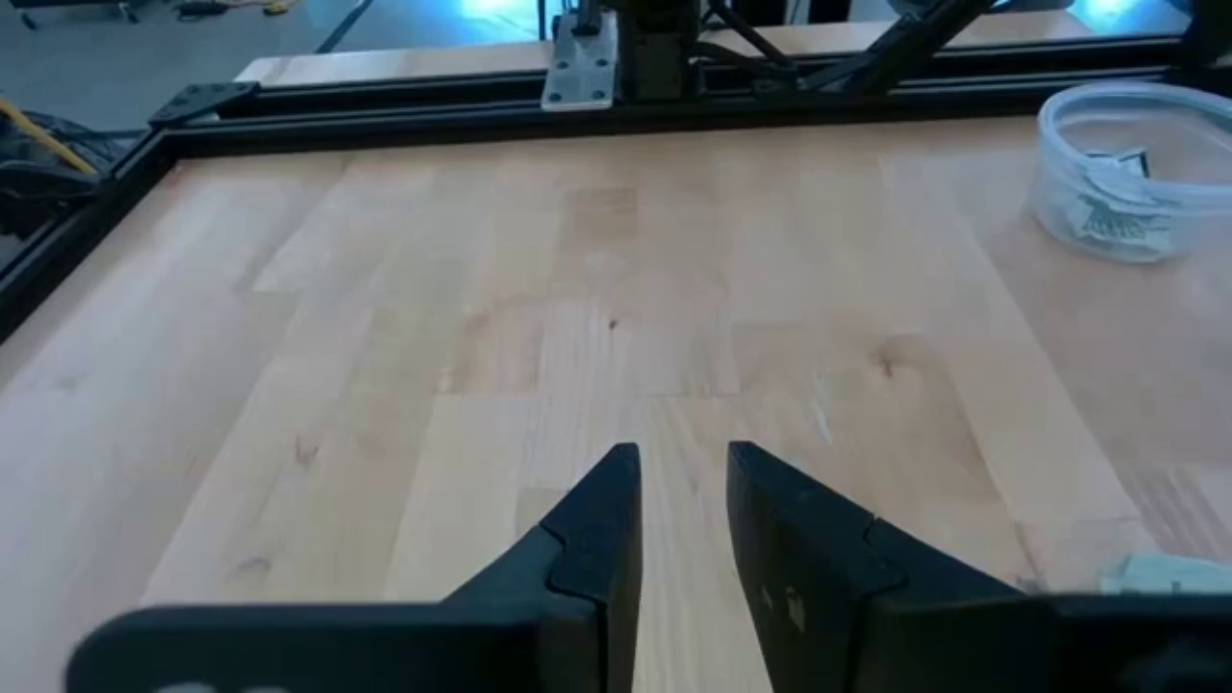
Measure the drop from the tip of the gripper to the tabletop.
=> 0.128 metres
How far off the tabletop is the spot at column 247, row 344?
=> 0.000 metres
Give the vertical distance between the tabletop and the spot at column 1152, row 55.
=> 0.018 metres
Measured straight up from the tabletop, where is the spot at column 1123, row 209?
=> 0.030 metres
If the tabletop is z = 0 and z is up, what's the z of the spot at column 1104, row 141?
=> 0.029 metres
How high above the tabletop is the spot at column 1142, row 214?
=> 0.029 metres
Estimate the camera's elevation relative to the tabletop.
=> 0.222 metres
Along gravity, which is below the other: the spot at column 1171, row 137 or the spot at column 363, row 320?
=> the spot at column 363, row 320
